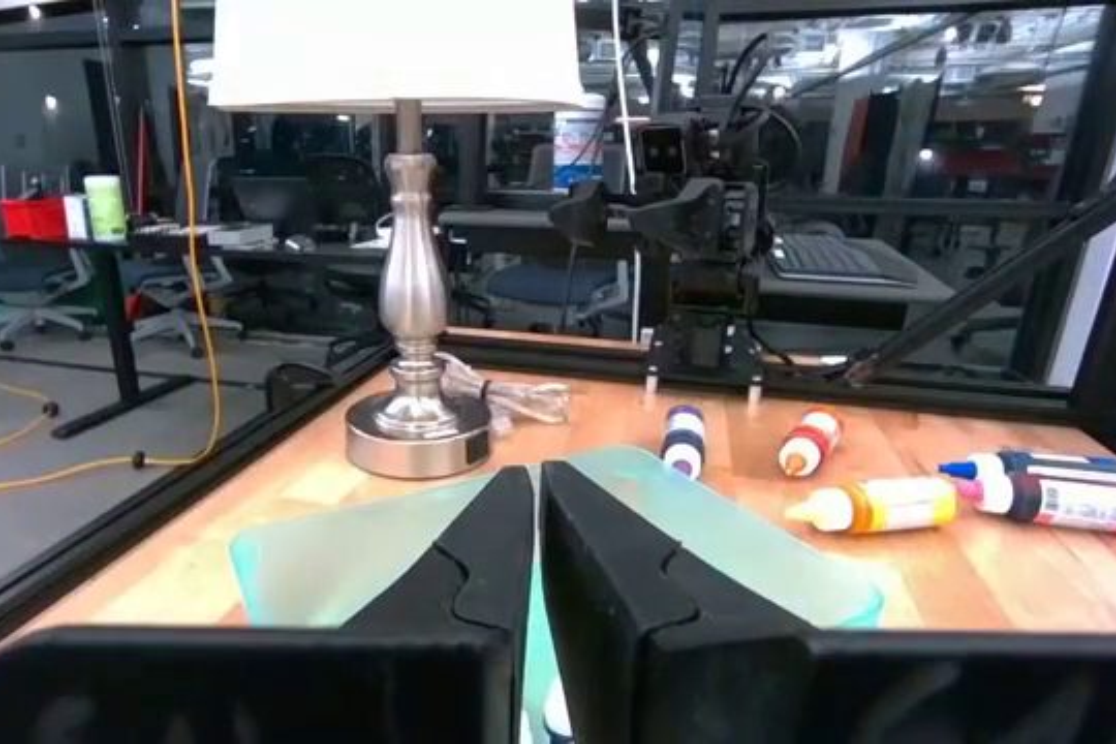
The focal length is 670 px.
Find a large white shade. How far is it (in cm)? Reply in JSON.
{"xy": [313, 54], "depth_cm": 47.2}
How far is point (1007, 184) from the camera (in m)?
2.736
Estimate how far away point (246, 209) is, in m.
2.295
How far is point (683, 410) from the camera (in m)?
0.565
